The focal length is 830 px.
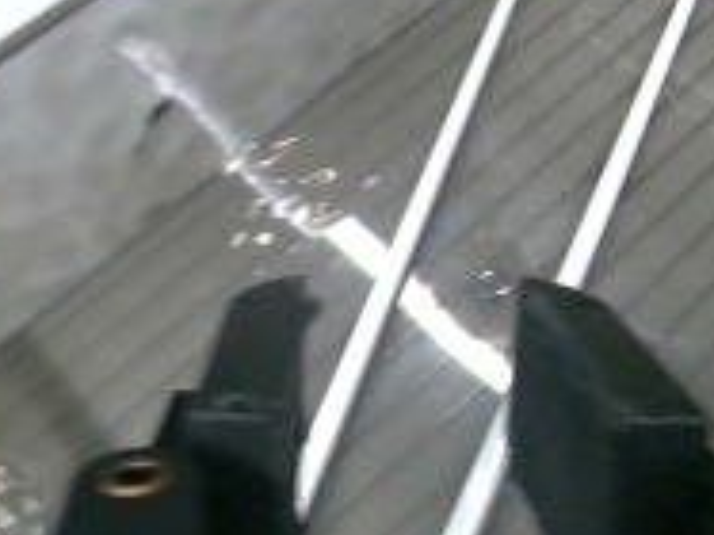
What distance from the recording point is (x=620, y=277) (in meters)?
0.201

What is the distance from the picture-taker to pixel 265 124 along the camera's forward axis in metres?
0.221

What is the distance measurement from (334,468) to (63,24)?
109 mm

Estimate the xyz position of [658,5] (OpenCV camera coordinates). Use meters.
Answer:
(0.084, -0.073, 0.235)

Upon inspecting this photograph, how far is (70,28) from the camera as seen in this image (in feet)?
0.517

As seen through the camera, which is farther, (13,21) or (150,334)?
(13,21)

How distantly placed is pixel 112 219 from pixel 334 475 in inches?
3.27

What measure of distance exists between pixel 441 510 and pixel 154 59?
0.116 meters

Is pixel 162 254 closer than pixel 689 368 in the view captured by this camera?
No

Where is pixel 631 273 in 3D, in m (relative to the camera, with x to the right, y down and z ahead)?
(0.066, 0.001, 0.202)

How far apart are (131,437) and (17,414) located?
30mm

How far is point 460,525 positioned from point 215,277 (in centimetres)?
8.4

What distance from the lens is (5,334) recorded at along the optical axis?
20.4 cm

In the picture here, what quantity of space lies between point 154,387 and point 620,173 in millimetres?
128

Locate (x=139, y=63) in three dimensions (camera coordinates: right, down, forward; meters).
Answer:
(-0.047, -0.044, 0.177)

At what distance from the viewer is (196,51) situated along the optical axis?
0.611ft

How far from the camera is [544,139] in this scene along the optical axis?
219 millimetres

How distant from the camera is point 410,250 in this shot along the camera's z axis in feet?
0.680

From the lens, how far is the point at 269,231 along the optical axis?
0.212 metres

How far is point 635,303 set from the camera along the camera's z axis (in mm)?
198

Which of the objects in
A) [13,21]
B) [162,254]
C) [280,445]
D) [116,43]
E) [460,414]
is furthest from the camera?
[13,21]

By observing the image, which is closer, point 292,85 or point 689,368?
point 689,368

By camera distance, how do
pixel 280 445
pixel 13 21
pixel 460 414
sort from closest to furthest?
pixel 280 445, pixel 460 414, pixel 13 21
